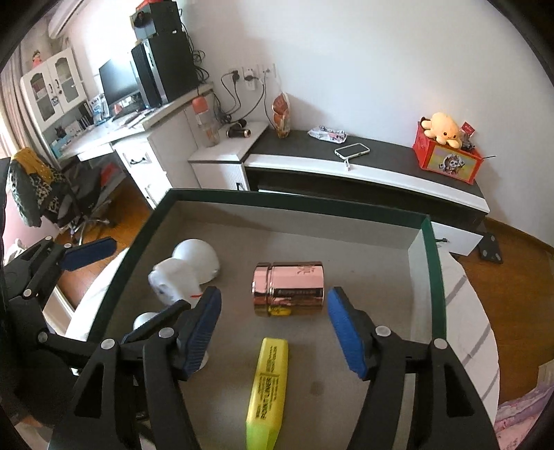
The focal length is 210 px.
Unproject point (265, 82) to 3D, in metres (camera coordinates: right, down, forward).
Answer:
(-0.038, -0.777, 0.864)

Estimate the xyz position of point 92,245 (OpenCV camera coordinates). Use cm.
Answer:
(-14.6, 0.7, 12.7)

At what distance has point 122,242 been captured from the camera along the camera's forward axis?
1262mm

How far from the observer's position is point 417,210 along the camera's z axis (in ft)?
2.586

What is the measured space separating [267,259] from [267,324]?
67 millimetres

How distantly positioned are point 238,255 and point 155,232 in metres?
0.097

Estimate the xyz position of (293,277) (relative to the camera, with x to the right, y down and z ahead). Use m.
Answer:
(0.015, 0.028, 0.151)

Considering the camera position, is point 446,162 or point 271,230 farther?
point 446,162

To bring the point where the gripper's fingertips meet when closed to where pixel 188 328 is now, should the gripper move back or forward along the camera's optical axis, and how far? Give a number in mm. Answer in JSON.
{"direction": "back", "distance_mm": 52}

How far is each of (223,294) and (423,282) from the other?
0.606 feet

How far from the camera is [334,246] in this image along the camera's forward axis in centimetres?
21.5

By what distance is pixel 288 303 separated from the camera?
5.83 inches

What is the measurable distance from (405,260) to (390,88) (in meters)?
0.954

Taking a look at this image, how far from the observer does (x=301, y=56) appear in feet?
2.338

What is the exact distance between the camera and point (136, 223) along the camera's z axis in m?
1.356

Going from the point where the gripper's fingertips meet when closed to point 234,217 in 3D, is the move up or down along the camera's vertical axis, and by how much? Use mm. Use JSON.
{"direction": "up", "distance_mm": 59}

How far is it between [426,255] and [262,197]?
0.162 m

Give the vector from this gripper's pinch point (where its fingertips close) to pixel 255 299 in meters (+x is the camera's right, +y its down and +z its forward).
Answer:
(-0.014, 0.008, 0.021)

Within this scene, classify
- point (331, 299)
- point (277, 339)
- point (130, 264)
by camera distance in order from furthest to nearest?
point (130, 264) → point (277, 339) → point (331, 299)

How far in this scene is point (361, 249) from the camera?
0.680 feet

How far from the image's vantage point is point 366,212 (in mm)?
179

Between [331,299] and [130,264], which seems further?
[130,264]

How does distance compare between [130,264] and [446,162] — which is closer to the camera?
[130,264]

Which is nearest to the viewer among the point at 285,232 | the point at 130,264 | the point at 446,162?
the point at 130,264

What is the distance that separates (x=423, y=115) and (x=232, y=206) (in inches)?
42.35

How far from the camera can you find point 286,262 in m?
0.164

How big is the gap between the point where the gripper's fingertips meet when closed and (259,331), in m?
0.062
